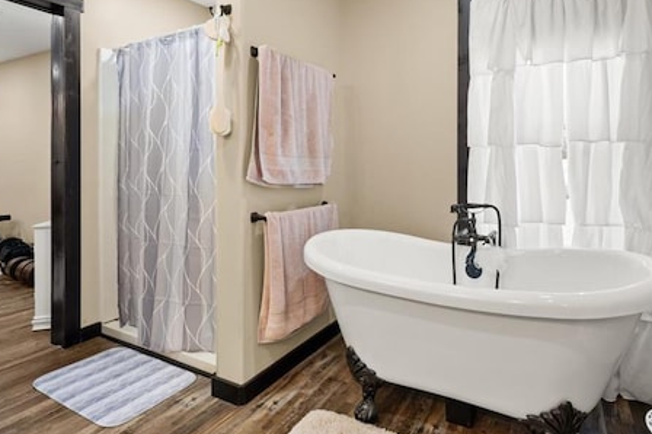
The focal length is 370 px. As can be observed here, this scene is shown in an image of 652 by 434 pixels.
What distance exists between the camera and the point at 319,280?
233 centimetres

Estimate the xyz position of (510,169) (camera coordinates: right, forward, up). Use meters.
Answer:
(1.03, 1.94, 0.26)

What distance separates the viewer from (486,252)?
1887 mm

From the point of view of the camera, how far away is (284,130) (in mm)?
2001

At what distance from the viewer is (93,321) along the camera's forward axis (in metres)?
2.78

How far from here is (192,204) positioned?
2.24 meters

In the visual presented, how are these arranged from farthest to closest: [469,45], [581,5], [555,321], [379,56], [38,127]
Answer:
[38,127], [379,56], [469,45], [581,5], [555,321]

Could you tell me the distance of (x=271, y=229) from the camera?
77.5 inches

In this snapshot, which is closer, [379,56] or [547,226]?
[547,226]

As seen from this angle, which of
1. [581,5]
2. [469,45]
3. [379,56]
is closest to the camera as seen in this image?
[581,5]

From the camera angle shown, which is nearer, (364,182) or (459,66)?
(459,66)

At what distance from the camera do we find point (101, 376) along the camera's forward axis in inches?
89.7

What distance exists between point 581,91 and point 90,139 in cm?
297

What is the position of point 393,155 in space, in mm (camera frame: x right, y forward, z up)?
(465, 2429, 420)

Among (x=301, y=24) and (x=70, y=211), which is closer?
(x=301, y=24)

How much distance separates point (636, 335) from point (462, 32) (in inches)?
72.7

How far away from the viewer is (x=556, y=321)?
1.16 meters

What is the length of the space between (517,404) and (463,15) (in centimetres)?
202

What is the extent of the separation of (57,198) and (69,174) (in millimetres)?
178

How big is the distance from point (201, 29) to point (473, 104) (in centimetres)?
158

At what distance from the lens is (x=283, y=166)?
6.54ft

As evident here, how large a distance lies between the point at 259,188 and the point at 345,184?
0.84 m

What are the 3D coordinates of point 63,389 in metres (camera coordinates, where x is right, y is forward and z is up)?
(-1.29, 2.16, -0.85)
